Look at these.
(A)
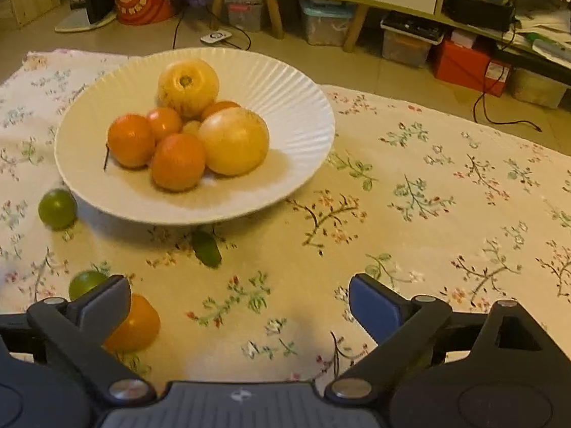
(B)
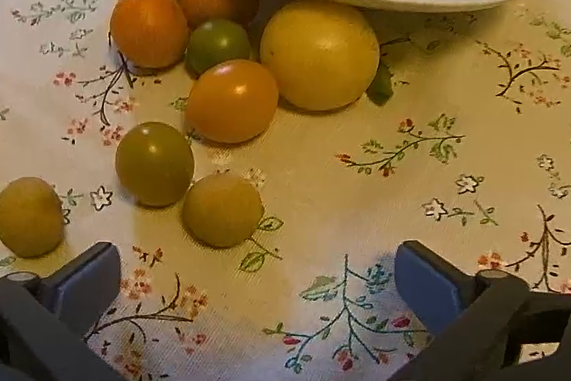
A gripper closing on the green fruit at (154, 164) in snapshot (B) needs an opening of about 2.8 centimetres.
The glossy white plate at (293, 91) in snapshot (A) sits 30.3 centimetres from the camera.
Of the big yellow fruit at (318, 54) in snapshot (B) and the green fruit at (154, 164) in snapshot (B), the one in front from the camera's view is the green fruit.
